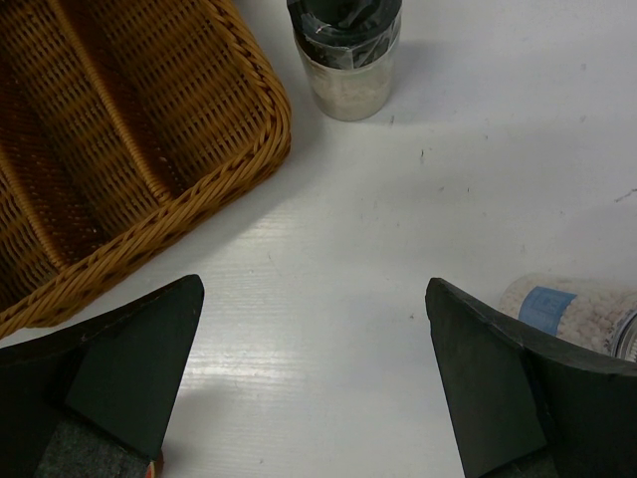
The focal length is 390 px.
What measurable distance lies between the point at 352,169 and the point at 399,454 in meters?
0.220

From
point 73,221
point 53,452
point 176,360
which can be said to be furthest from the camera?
point 73,221

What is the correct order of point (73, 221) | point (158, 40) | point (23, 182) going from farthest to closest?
point (158, 40), point (73, 221), point (23, 182)

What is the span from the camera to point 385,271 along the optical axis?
0.982ft

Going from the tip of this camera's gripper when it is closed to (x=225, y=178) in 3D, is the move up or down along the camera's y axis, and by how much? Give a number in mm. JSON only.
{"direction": "up", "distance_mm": 56}

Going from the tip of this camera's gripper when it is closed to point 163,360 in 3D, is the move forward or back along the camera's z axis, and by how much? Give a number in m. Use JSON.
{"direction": "back", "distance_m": 0.033}

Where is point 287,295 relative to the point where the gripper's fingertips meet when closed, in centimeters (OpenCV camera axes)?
(-2.6, 2.7, 15.7)

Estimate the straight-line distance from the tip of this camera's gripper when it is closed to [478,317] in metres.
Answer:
0.066

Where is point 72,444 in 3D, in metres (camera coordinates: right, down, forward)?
(-0.050, 0.041, 0.077)

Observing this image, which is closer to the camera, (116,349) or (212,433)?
(116,349)

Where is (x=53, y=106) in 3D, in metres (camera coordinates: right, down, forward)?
(-0.230, -0.110, 0.325)

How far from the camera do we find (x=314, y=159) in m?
0.308

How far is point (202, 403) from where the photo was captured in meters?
0.309

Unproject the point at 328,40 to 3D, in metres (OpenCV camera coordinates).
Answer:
(0.001, -0.102, 0.202)

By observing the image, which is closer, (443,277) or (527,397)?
(527,397)

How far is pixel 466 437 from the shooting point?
0.345 ft

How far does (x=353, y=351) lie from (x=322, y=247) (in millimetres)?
83

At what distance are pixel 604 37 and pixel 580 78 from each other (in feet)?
0.114

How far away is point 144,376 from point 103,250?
0.618 feet

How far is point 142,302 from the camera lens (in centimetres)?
11.3

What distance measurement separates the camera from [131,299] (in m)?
0.319

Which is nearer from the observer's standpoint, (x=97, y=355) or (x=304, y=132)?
(x=97, y=355)

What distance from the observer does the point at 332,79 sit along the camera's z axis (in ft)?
0.780

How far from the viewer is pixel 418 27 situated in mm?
304

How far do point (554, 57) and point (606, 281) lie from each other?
0.563ft

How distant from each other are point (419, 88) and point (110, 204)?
264 mm

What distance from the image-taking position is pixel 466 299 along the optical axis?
0.384 ft
